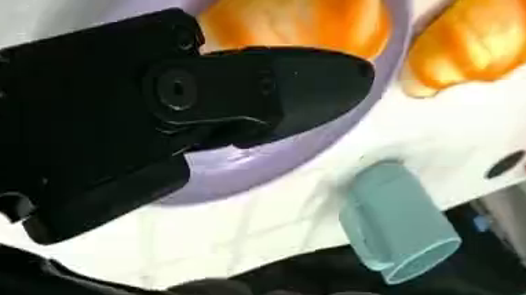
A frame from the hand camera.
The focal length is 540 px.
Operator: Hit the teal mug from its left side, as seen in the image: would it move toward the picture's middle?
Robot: No
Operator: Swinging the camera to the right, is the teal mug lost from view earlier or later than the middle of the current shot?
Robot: Later
